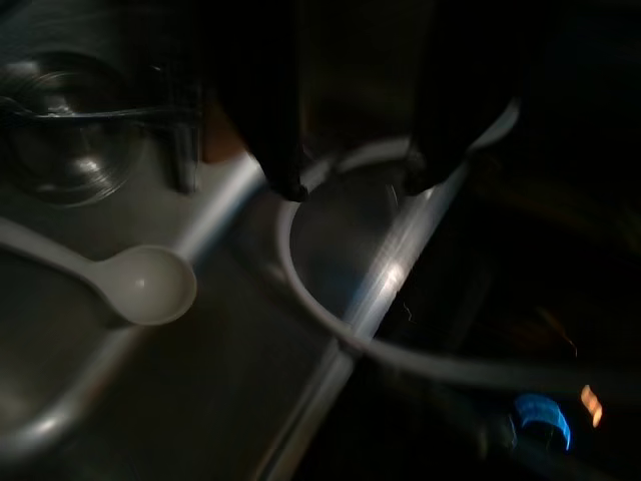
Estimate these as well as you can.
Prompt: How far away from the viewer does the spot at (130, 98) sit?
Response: 0.312 meters.

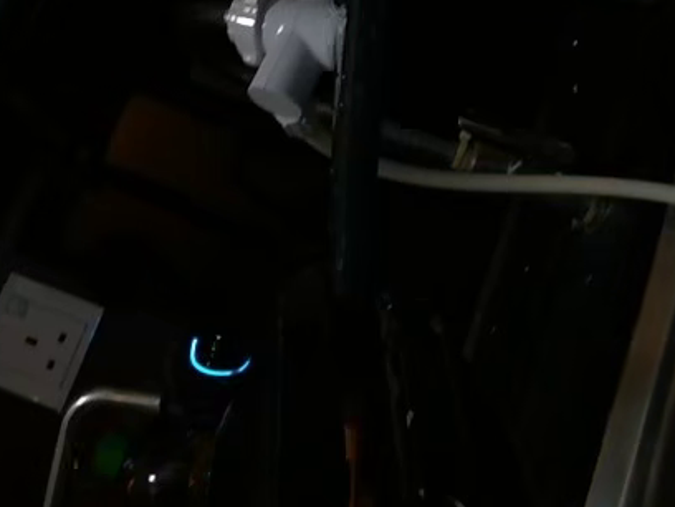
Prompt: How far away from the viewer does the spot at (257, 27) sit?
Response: 0.295 meters.

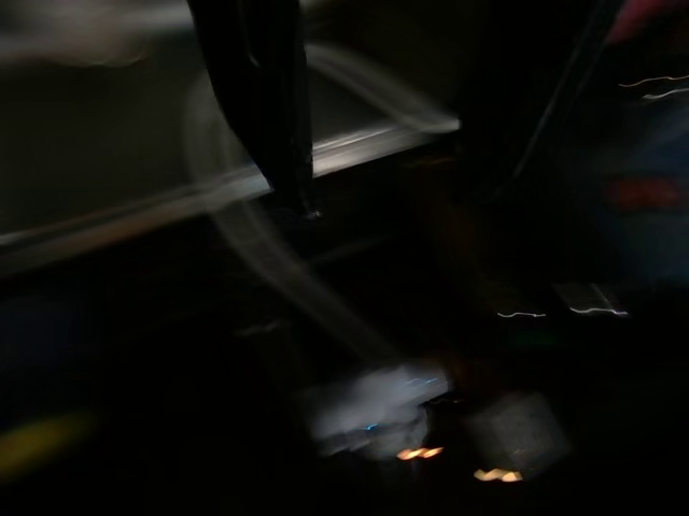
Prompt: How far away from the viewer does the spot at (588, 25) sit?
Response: 0.063 meters.

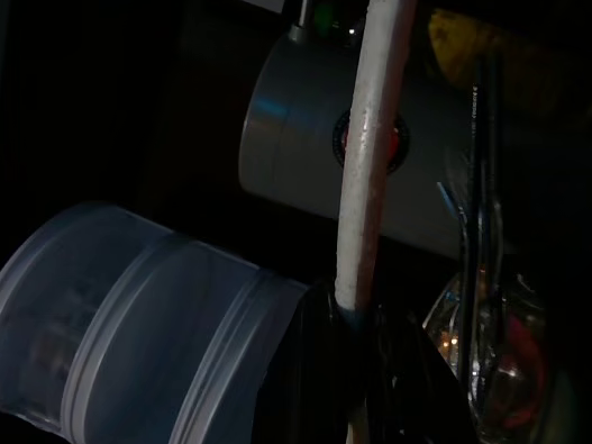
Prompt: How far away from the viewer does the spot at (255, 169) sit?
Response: 0.336 meters.

